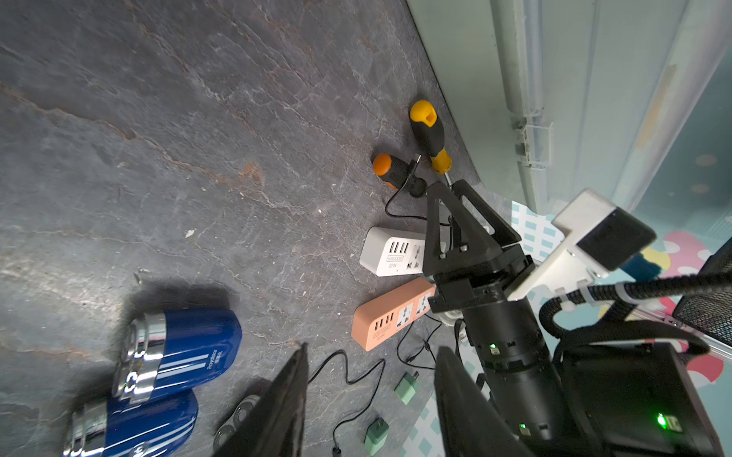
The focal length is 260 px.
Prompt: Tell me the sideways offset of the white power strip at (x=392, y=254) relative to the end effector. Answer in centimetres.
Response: right 2.9

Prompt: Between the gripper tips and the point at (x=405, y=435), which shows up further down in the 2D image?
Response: the point at (x=405, y=435)

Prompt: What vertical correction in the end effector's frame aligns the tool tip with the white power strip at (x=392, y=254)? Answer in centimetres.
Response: down 8.5

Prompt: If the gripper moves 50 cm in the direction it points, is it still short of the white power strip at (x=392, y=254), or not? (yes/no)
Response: no

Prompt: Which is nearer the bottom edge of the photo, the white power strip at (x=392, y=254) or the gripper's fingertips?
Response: the gripper's fingertips

